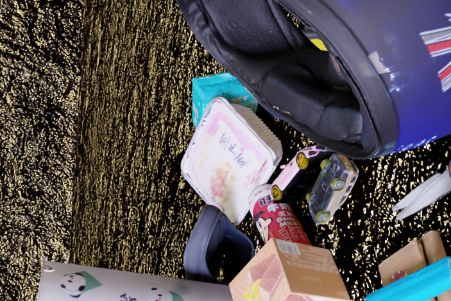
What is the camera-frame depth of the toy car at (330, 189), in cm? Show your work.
Opposite edges: (346, 157), (314, 222)
Physical size across the view ≈ 8.6 cm
Apparent size = √((346 - 314)² + (222 - 157)²) = 72 px
Focal length ≈ 590 px
Distance from the camera = focal length · physical size / apparent size = 590 · 8.6 / 72 = 70.5 cm
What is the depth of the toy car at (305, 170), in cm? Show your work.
Opposite edges: (316, 145), (281, 203)
Physical size across the view ≈ 8.5 cm
Apparent size = √((316 - 281)² + (203 - 145)²) = 68 px
Distance from the camera = focal length · physical size / apparent size = 590 · 8.5 / 68 = 73.8 cm
